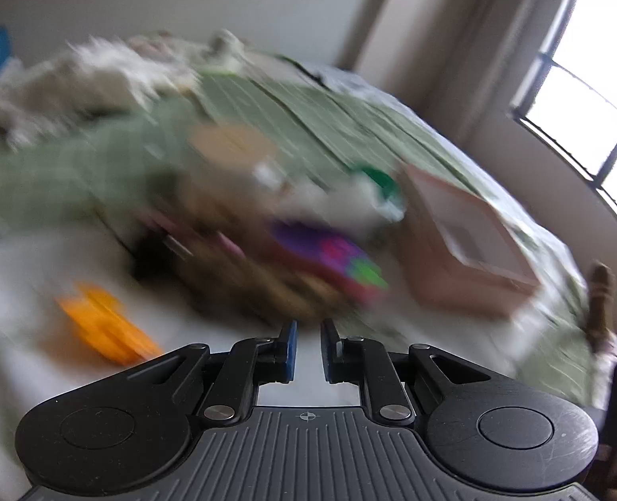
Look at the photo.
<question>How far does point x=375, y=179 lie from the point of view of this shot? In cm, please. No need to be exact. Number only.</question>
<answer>31</answer>
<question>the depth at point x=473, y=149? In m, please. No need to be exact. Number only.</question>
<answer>1.65</answer>
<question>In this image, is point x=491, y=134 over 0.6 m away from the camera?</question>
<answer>yes</answer>
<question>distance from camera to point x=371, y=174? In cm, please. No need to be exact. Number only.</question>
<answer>31</answer>
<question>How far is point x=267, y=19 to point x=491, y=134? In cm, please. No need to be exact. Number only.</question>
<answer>147</answer>
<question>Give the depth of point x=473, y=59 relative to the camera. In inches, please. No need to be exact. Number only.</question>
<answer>55</answer>
